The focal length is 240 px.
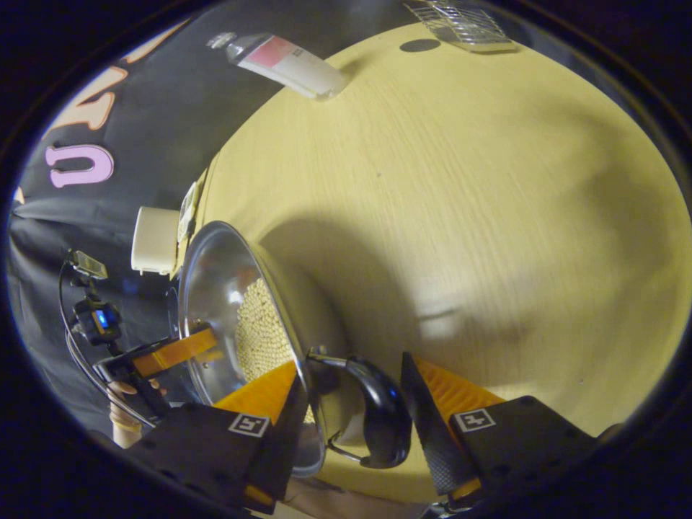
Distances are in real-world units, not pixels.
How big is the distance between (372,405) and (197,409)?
7.1 centimetres

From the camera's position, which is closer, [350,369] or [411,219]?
[350,369]

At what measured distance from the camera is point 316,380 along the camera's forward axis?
0.094 meters

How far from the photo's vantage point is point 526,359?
0.095 meters

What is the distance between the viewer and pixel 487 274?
0.396 feet

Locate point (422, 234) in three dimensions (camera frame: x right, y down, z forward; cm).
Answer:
(5.1, -1.9, 15.0)

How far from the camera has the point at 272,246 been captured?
0.249m

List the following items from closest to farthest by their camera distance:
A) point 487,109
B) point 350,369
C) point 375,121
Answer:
point 350,369, point 487,109, point 375,121

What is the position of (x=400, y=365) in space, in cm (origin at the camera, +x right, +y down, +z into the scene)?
(3.8, 8.6, 14.6)

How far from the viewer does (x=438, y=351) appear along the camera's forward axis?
0.132 meters

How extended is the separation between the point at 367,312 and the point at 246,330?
6.78 inches

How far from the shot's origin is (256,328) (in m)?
0.240

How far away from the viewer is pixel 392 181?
16.7cm

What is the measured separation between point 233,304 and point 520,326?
29.7cm

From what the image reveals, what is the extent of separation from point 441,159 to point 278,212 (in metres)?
0.183

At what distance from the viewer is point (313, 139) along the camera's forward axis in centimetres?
23.3

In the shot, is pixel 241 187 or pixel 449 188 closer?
pixel 449 188

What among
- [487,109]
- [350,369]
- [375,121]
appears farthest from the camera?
[375,121]

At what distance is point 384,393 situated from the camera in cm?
7.7

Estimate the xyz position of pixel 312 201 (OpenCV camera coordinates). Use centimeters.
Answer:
(-3.3, -6.5, 21.9)

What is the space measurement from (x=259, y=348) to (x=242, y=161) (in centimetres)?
34.4

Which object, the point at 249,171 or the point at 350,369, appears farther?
the point at 249,171

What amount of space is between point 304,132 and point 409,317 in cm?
26.3
